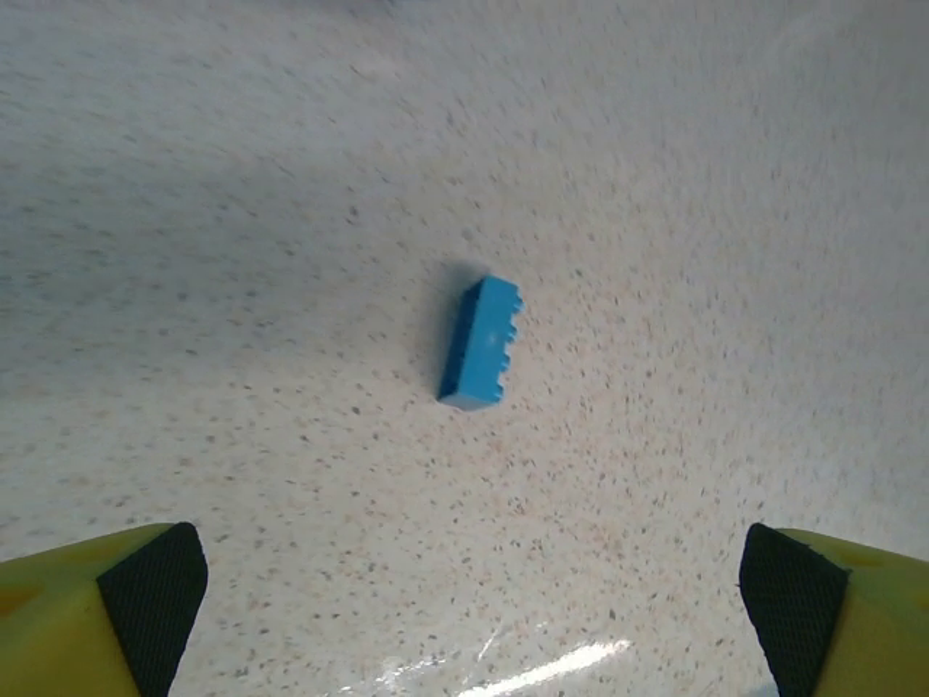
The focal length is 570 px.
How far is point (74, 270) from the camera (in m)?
0.249
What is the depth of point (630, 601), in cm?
30.8
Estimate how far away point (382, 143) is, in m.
0.313
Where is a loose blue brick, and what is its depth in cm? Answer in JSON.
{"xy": [482, 344], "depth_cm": 27.4}
